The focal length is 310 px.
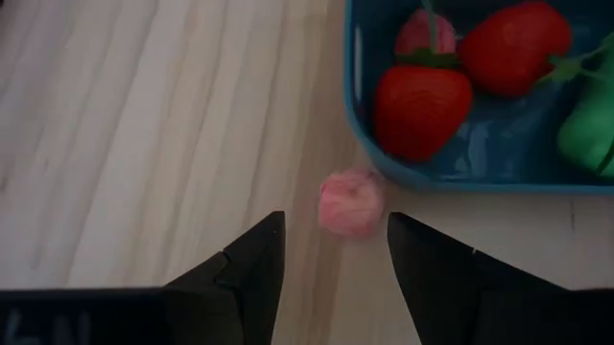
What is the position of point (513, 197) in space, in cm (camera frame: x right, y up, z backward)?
(9.4, -1.0, -14.2)

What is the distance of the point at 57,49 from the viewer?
8.27 inches

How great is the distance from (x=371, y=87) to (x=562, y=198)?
0.102m

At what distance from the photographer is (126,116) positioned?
7.38 inches

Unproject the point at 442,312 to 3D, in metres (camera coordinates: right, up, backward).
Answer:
(0.031, -0.032, -0.072)

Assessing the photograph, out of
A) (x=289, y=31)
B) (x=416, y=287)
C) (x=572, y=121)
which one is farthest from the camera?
(x=289, y=31)

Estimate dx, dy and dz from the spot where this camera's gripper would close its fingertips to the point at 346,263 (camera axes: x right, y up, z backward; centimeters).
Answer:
(0.8, -2.2, -3.7)

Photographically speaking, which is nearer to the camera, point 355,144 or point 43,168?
point 355,144

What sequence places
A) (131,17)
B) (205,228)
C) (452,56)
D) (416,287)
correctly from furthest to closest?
1. (131,17)
2. (205,228)
3. (452,56)
4. (416,287)

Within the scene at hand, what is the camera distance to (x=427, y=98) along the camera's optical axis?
0.427 feet

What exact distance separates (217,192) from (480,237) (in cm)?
13.1

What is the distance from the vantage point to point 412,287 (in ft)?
0.287

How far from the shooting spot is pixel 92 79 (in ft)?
0.652

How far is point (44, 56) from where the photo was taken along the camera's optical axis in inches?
8.28

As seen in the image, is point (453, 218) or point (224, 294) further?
point (453, 218)

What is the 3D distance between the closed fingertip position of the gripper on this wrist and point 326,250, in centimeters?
4.4

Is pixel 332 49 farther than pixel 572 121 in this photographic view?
Yes

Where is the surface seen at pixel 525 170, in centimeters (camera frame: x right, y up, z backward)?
(9.9, 0.3, -14.1)

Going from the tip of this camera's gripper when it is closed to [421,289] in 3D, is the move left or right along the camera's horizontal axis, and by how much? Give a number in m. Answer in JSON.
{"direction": "right", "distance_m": 0.020}

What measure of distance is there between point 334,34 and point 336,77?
2.9 cm

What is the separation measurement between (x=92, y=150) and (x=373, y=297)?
0.180 metres

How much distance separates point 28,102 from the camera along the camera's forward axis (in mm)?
202

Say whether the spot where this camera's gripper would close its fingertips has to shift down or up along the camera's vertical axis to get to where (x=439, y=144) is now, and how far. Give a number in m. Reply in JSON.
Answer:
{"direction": "up", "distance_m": 0.033}

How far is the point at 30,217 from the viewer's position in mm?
179

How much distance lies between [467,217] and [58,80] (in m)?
0.260

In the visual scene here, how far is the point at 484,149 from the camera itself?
14.6 centimetres

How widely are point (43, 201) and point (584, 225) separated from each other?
0.923 ft
